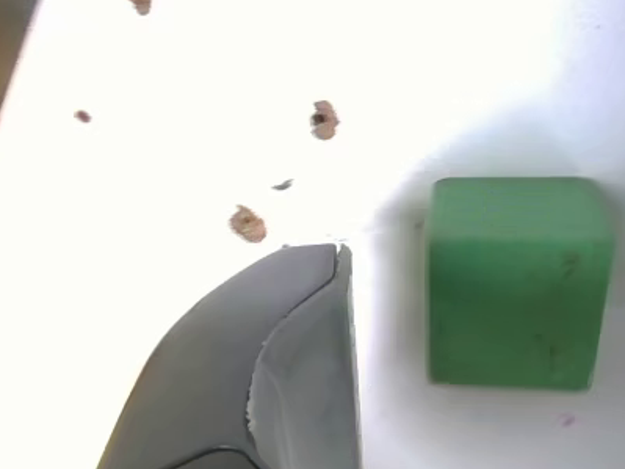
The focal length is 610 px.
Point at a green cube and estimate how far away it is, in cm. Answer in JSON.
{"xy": [520, 283], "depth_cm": 13.3}
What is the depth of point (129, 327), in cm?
21.2
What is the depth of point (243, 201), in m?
0.18
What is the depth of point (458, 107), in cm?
15.5
